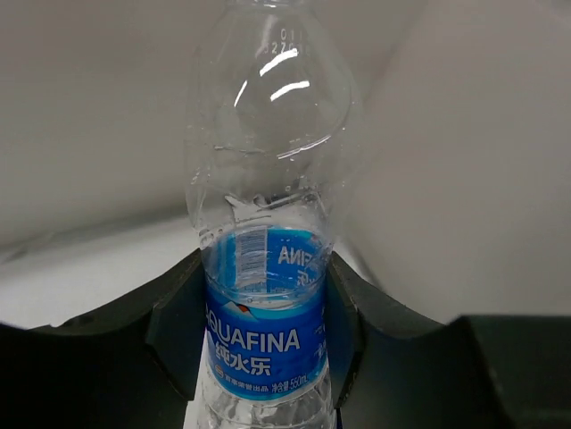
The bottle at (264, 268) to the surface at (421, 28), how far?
~680 millimetres
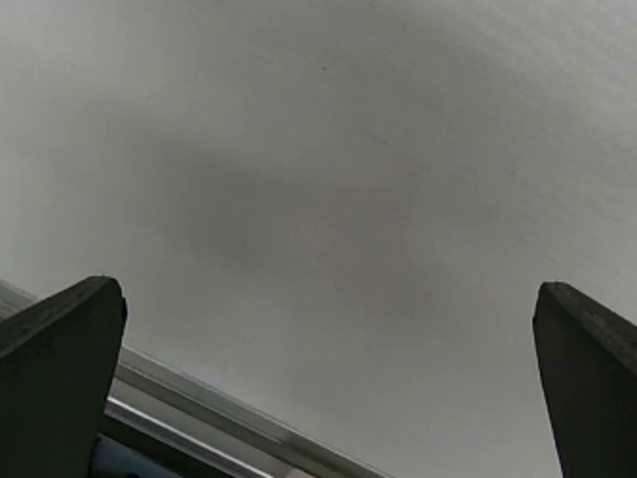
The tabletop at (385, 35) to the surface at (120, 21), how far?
~77 millimetres
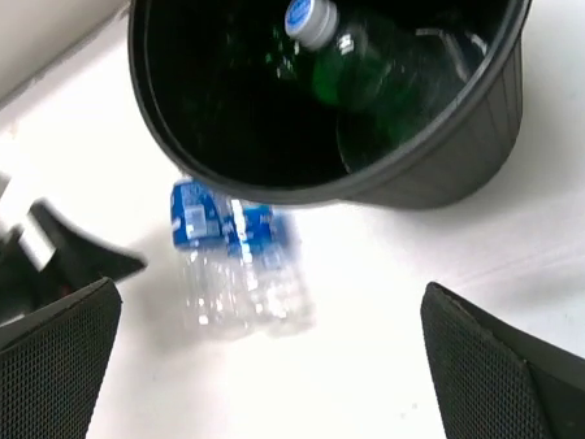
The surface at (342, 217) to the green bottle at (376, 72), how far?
~191 millimetres
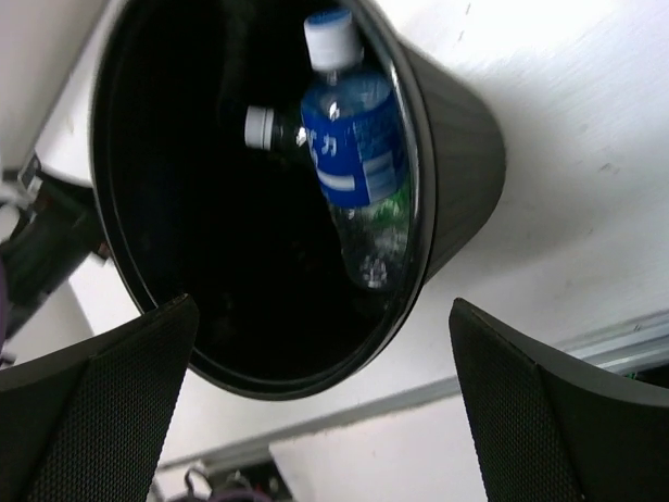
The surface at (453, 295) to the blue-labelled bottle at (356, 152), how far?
~240 millimetres
